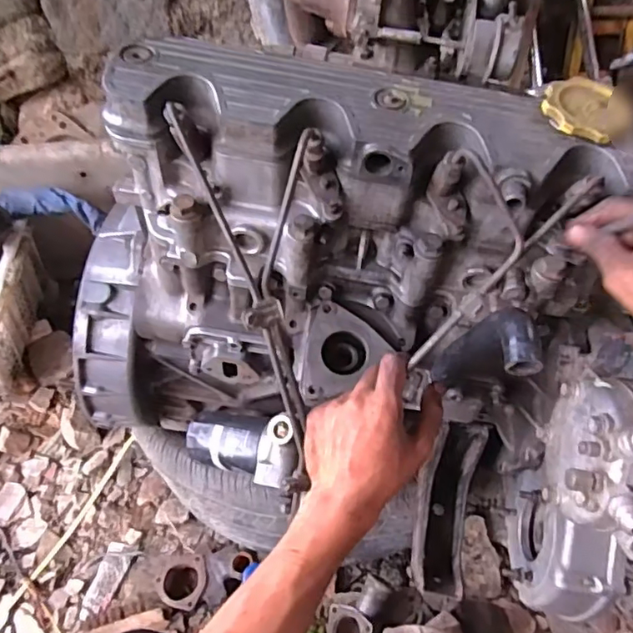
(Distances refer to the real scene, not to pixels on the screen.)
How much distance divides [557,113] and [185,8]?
805 mm

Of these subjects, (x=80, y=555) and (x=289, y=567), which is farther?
(x=80, y=555)

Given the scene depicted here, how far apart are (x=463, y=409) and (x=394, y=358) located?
0.17 m

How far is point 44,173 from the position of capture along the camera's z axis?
1.11 m

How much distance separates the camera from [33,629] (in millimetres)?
802

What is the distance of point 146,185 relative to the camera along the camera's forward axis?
54.3 centimetres

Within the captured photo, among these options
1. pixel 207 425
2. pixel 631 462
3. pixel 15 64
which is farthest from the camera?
pixel 15 64

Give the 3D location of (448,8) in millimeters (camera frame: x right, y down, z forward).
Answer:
(135, -314, 574)

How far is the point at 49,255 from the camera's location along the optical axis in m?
1.14

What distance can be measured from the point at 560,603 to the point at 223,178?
0.52 m

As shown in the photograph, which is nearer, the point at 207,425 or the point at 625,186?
the point at 625,186

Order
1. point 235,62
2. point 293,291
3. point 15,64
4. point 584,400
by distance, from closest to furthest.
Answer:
point 584,400 < point 235,62 < point 293,291 < point 15,64

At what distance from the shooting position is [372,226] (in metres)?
0.52

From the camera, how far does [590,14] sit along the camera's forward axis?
3.388 feet

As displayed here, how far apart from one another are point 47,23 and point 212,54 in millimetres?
702

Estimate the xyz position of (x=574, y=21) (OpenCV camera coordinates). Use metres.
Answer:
(0.487, -0.556, 1.053)

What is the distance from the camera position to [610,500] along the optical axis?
37.8 centimetres

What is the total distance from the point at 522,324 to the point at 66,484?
87.8 cm

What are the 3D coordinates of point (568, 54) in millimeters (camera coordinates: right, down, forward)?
(490, -508, 1084)

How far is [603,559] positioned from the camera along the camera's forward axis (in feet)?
1.70

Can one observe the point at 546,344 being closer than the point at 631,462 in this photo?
No

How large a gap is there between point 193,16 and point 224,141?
69.1cm

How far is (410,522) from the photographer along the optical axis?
76.6 centimetres
